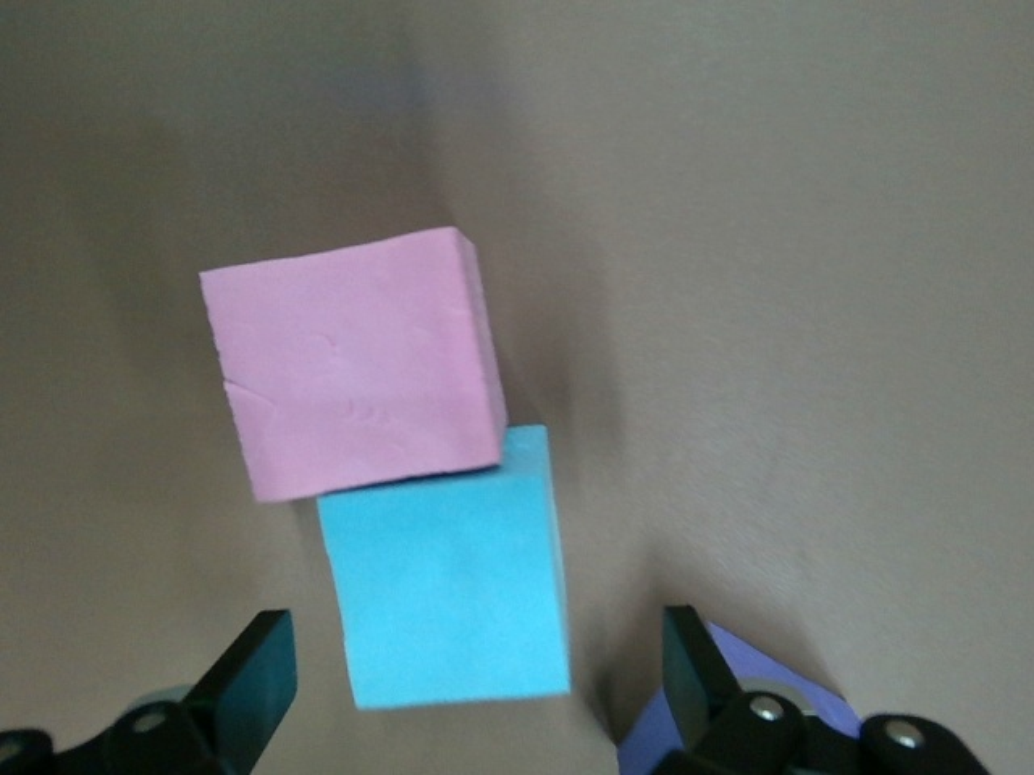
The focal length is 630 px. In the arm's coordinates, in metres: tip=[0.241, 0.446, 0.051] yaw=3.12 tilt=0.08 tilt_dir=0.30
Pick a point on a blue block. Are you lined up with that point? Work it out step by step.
Blue block: pixel (448, 572)
Going straight down, the gripper lands at: (479, 617)
Error right in the picture ≈ -0.007 m
Error up in the picture ≈ 0.015 m
Picture right, in the arm's axes = (cos(yaw), sin(yaw)) = (cos(3.12), sin(3.12)) = (-1.000, 0.022)
Picture up, in the arm's axes = (-sin(yaw), cos(yaw)) = (-0.022, -1.000)
Move = error right × picture right + error up × picture up = -0.007 × (-1.000, 0.022) + 0.015 × (-0.022, -1.000) = (0.007, -0.015) m
Goal = tip + move = (0.241, 0.446) + (0.007, -0.015) = (0.248, 0.431) m
Distance to move = √(0.007² + (-0.015)²) = 0.017 m
Lined up (within 0.02 m)? 0.017 < 0.02, so yes
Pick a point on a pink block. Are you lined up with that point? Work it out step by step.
Pink block: pixel (357, 383)
Going straight down, the gripper lands at: (479, 617)
Error right in the picture ≈ -0.027 m
Error up in the picture ≈ 0.063 m
Picture right, in the arm's axes = (cos(yaw), sin(yaw)) = (cos(3.12), sin(3.12)) = (-1.000, 0.022)
Picture up, in the arm's axes = (-sin(yaw), cos(yaw)) = (-0.022, -1.000)
Move = error right × picture right + error up × picture up = -0.027 × (-1.000, 0.022) + 0.063 × (-0.022, -1.000) = (0.026, -0.064) m
Goal = tip + move = (0.241, 0.446) + (0.026, -0.064) = (0.267, 0.382) m
Distance to move = √(0.026² + (-0.064)²) = 0.069 m
Lined up (within 0.02 m)? 0.069 ≥ 0.02, so no
